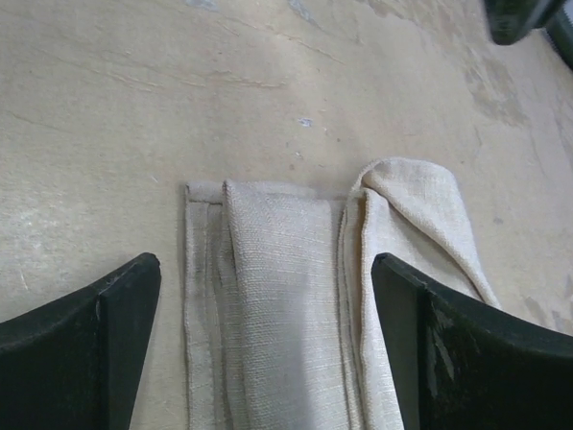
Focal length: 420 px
[request] The point at (223, 330) is how far from the camera in cm? Format: JSON
[reply] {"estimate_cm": 15.4}
[request] The point at (13, 32) is how far from the camera in cm? Format: JSON
[reply] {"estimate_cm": 15.8}
[request] The point at (122, 278) is how far from the camera in cm? Format: JSON
[reply] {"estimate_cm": 11.3}
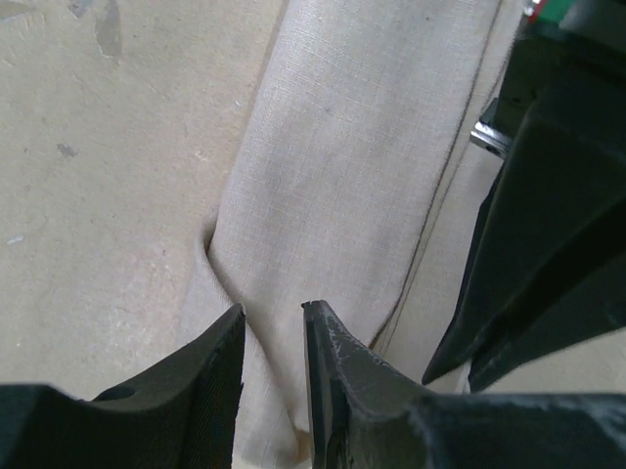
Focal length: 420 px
[request] The point at (582, 191) is how far from the camera in cm? Format: JSON
[reply] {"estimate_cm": 7.9}
[request] The point at (188, 316) is how far from the camera in cm? Format: JSON
[reply] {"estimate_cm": 20.8}
[request] The point at (602, 264) is how far from the camera in cm? Format: JSON
[reply] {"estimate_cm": 9.2}
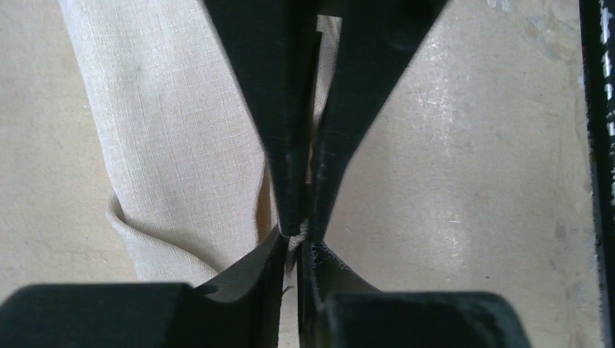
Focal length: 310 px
[request] The point at (490, 14) is how far from the camera in cm? Format: JSON
[reply] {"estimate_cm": 17.6}
[request] The point at (26, 29) is how far from the camera in cm? Format: JSON
[reply] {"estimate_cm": 19.4}
[request] The point at (363, 261) is how far from the camera in cm? Format: JSON
[reply] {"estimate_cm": 18.2}
